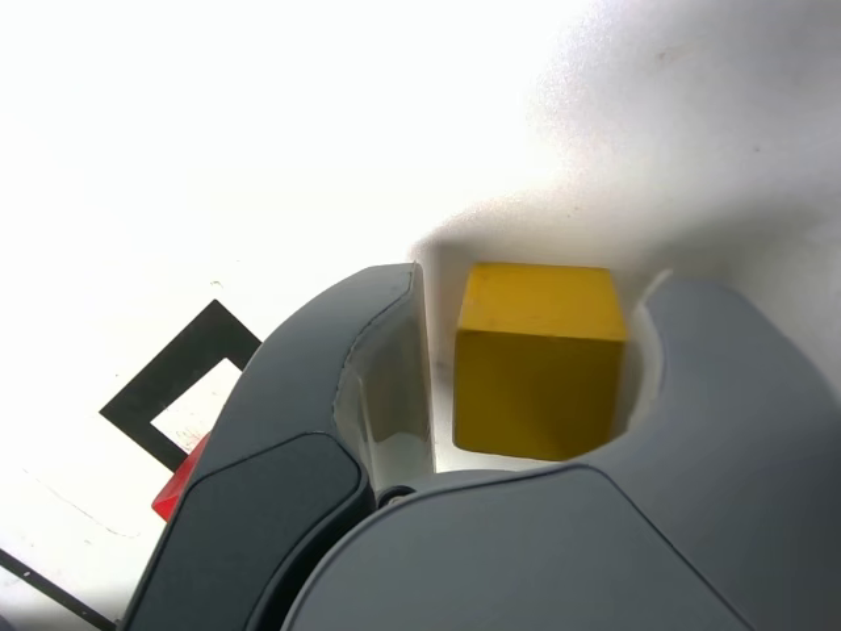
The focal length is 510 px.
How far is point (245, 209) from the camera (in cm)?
16.5
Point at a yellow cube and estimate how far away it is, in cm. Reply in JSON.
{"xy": [542, 329], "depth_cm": 11.9}
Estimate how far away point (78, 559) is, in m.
0.300
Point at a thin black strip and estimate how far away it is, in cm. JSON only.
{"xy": [21, 571], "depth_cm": 32.1}
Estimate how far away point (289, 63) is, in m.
0.140
